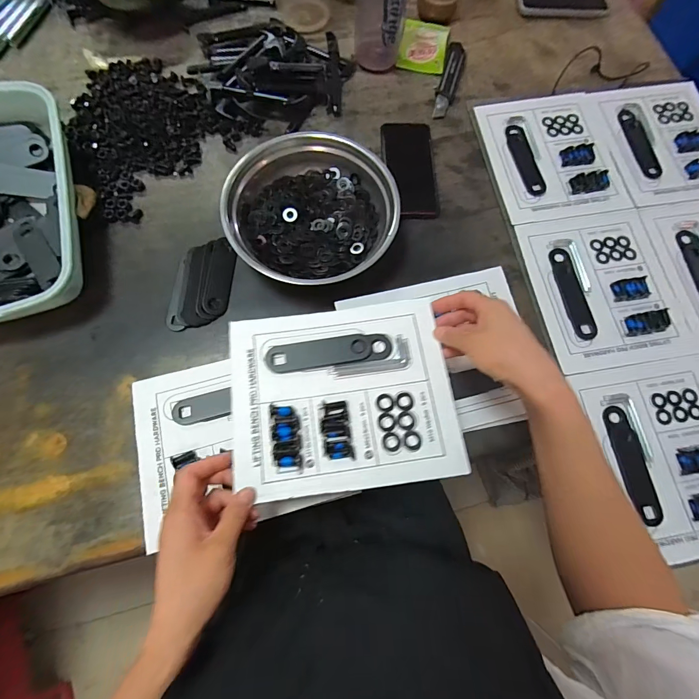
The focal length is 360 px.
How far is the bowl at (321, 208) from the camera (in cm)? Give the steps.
Opposite edges: (219, 208), (401, 209)
Physical span parallel to the image plane ≈ 24.2 cm
Span in the image = √((401 − 219)² + (209 − 208)²) = 182 px
Depth = focal length × physical span ÷ span in the image = 360 × 24.2 ÷ 182 = 47.9 cm
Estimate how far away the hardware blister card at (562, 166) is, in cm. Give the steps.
Opposite edges: (473, 107), (633, 207)
Physical span parallel to the image plane ≈ 28.9 cm
Span in the image = √((633 − 473)² + (207 − 107)²) = 189 px
Depth = focal length × physical span ÷ span in the image = 360 × 28.9 ÷ 189 = 55.0 cm
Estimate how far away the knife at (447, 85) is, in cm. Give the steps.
Opposite edges: (459, 42), (438, 119)
Physical span parallel to the image plane ≈ 13.3 cm
Span in the image = √((459 − 438)² + (119 − 42)²) = 80 px
Depth = focal length × physical span ÷ span in the image = 360 × 13.3 ÷ 80 = 59.9 cm
